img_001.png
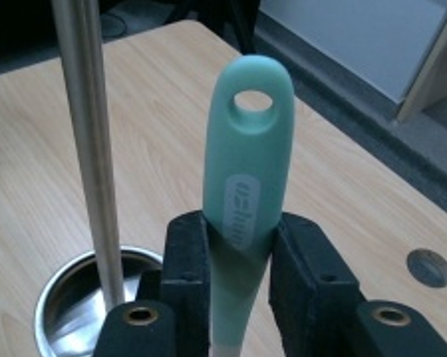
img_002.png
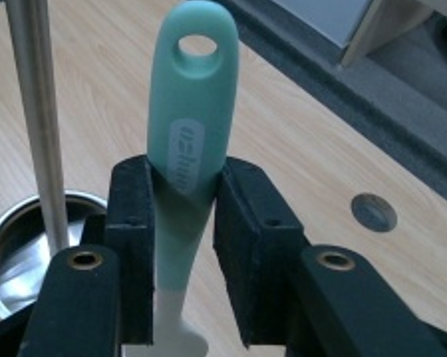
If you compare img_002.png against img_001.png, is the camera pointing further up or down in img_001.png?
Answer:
up
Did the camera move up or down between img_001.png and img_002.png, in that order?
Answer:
down
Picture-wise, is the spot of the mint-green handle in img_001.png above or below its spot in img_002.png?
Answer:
below
